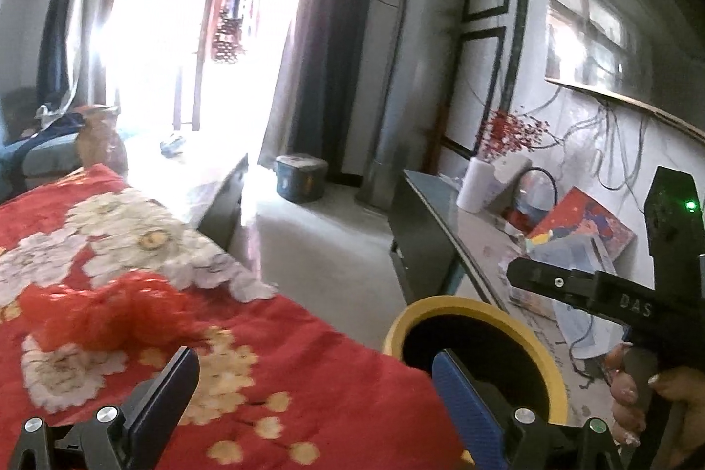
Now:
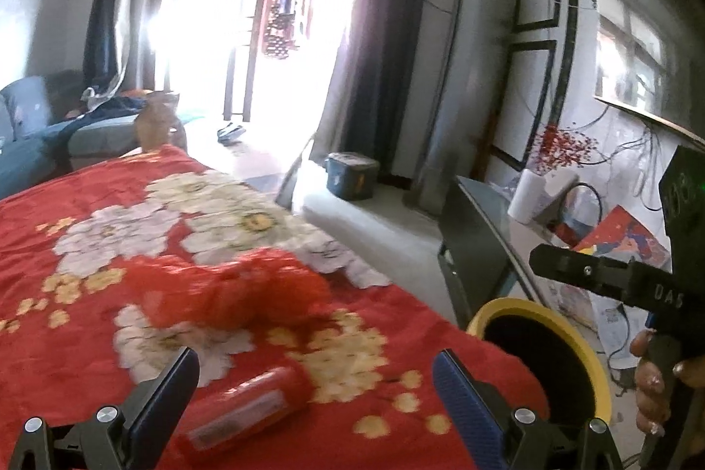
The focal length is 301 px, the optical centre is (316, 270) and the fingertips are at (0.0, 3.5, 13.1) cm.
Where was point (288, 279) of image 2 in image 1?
[144, 302]
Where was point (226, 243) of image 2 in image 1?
[120, 264]
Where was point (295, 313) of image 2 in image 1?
[159, 334]
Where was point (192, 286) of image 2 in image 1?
[70, 312]
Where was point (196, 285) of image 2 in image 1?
[73, 310]
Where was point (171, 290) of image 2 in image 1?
[53, 316]
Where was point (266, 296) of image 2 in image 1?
[130, 319]
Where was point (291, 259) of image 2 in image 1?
[152, 280]
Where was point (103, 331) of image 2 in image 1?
[14, 355]
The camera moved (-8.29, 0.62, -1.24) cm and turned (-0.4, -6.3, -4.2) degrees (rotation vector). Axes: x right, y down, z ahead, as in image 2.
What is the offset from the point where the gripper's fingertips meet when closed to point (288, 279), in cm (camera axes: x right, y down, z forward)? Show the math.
Same point in image 1: (144, 302)
Lens distortion: too large to triangulate
Depth ≈ 21.8 cm
Right of the camera = (x - centre x) * depth / focal length = (288 - 316) * 21.8 / 301 = -2.0 cm
Down from the camera = (y - centre y) * depth / focal length = (279 - 270) * 21.8 / 301 = 0.7 cm
Offset = (right, down, depth) - fingertips = (-2.0, 0.7, 21.8) - (0.0, 3.5, 13.1) = (-2.0, -2.8, 8.7) cm
Between the fingers? no
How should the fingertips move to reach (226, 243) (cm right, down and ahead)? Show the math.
Same point in image 1: (120, 264)
Lens distortion: too large to triangulate
Depth ≈ 30.7 cm
Right of the camera ≈ -9.5 cm
Down from the camera ≈ -2.9 cm
Offset = (right, down, depth) - fingertips = (-9.5, -2.9, 30.7) - (0.0, 3.5, 13.1) = (-9.5, -6.4, 17.6) cm
Between the fingers? no
